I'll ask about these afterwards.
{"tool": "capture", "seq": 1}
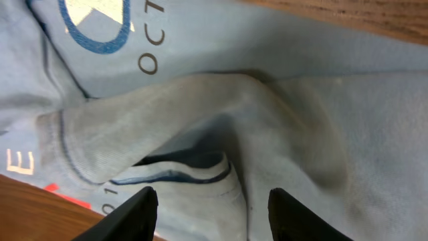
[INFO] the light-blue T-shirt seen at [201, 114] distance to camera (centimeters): 12.9
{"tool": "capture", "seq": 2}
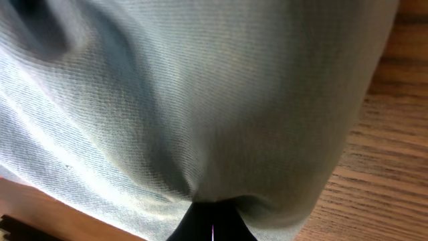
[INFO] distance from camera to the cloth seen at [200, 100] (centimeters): 7.4
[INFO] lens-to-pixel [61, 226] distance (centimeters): 29.9
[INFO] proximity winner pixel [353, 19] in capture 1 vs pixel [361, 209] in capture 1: pixel [353, 19] in capture 1
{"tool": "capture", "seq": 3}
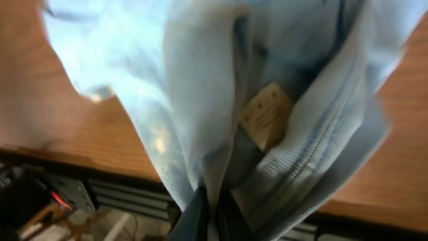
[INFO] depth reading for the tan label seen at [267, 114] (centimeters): 18.0
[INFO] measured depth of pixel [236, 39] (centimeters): 16.9
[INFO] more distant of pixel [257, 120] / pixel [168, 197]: pixel [168, 197]
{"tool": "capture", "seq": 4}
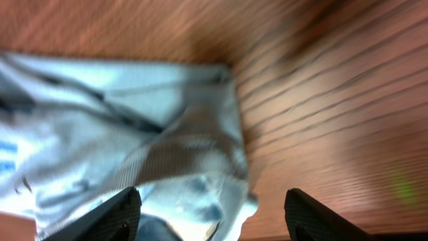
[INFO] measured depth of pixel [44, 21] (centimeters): 12.4
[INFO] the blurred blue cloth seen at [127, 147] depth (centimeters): 14.3
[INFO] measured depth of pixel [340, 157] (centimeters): 14.1
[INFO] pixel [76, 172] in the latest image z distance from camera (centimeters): 14.3
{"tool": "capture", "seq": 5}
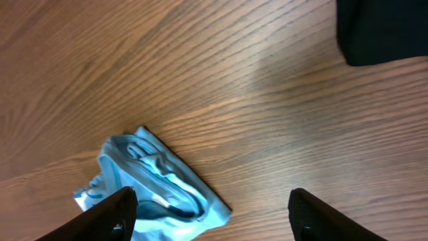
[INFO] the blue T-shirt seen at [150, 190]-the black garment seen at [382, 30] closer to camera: black garment
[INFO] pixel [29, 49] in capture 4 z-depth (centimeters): 13.9
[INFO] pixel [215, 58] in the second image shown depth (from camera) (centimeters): 6.5
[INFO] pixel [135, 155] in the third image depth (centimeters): 28.2
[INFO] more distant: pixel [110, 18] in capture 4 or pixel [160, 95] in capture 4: pixel [160, 95] in capture 4
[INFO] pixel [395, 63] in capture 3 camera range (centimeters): 14.9
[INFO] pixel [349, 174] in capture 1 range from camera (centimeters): 12.9
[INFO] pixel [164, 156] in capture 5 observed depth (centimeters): 30.5
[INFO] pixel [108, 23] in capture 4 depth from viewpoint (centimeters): 11.6
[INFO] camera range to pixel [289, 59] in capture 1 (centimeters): 12.3
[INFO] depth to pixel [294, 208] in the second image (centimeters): 9.3
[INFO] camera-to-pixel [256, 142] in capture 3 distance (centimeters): 18.3
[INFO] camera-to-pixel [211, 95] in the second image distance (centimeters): 7.1
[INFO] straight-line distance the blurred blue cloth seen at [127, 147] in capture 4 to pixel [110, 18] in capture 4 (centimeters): 7.8
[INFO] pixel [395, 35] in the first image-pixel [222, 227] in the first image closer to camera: pixel [395, 35] in the first image
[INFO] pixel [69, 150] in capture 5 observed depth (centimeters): 39.1
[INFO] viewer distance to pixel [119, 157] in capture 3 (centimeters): 29.3
